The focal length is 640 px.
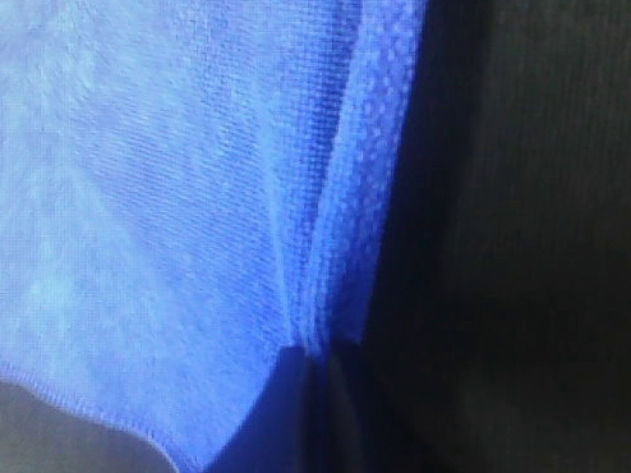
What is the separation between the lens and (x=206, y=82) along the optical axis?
0.135m

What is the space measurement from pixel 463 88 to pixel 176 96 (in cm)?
6.2

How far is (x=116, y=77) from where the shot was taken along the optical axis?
144 millimetres

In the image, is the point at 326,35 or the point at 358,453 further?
the point at 326,35

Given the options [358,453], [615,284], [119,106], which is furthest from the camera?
[119,106]

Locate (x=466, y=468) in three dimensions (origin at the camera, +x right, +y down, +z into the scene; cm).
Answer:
(3.0, 4.6, 13.0)

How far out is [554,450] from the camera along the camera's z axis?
0.122 m

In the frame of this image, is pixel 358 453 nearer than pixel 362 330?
Yes

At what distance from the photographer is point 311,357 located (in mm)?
111

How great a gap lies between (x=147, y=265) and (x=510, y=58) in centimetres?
9.4

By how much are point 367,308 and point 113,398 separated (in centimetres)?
8.0

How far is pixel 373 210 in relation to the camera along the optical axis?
0.123 meters

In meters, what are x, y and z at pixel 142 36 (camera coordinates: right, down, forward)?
(-0.037, -0.043, 0.138)

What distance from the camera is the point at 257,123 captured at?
130 millimetres

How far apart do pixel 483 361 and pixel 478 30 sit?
0.061 m

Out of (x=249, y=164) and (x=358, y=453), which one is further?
(x=249, y=164)

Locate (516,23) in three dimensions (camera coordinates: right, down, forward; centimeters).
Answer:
(3.4, -3.6, 10.7)

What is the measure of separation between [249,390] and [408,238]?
52 mm

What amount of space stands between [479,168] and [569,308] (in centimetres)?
2.9

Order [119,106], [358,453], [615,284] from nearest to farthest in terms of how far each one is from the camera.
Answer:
[358,453], [615,284], [119,106]

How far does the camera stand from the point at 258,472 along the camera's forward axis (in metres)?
0.077

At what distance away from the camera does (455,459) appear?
0.130 meters

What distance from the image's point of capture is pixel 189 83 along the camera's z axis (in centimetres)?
13.6
